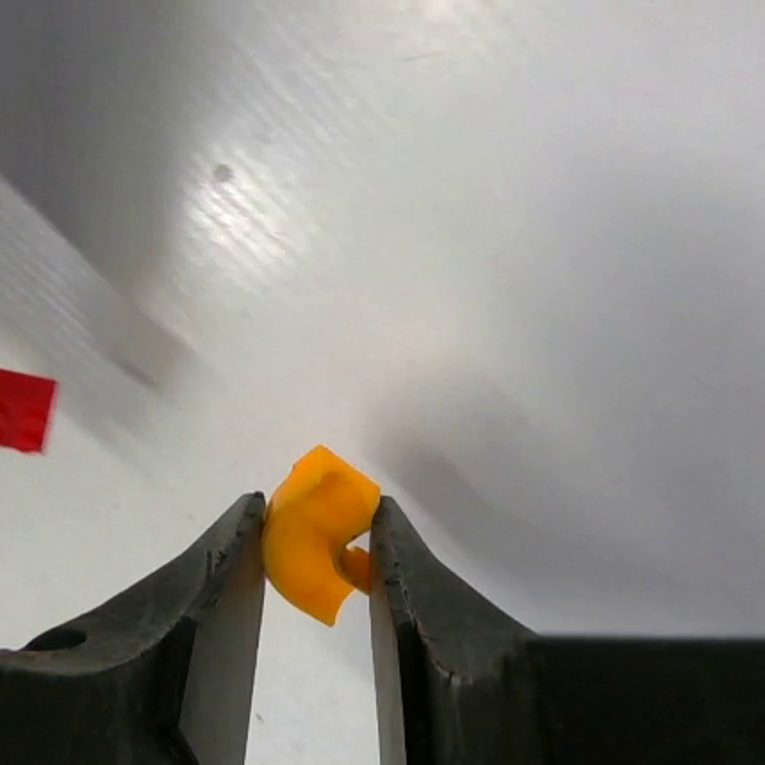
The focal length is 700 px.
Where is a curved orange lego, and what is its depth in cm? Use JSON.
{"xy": [321, 507], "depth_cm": 13.1}
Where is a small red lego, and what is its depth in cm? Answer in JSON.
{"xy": [13, 402], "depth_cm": 15.0}
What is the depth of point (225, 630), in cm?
9.8
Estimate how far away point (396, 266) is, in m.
0.162
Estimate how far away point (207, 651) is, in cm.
8.7
